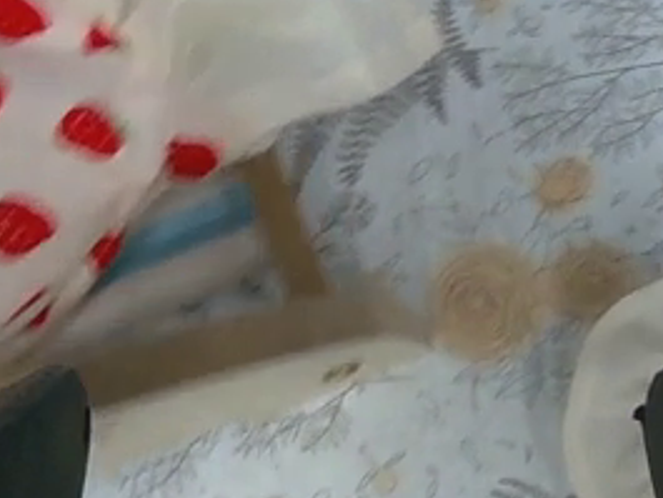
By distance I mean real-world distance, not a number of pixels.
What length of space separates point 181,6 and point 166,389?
107 mm

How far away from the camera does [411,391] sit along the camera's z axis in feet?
1.368

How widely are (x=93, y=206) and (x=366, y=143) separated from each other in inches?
6.44

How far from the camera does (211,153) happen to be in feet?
0.963

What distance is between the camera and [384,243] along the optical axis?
426 millimetres

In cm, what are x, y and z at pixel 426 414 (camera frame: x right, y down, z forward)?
(3.7, 6.3, 41.5)

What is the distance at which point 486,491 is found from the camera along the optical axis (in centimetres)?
40.8

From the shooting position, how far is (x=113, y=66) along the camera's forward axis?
0.302 m

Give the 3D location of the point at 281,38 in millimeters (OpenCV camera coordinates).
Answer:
(-14, -58, 300)

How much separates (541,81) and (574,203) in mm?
50

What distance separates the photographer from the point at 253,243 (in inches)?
12.53

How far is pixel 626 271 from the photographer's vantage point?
0.409 m

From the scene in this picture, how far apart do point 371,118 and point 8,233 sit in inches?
7.26

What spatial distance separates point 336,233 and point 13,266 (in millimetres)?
166

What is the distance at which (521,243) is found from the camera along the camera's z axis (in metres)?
0.416

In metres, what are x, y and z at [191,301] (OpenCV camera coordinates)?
(-0.041, 0.015, 0.318)

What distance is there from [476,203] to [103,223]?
17.4cm

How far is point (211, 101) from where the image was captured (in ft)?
0.968
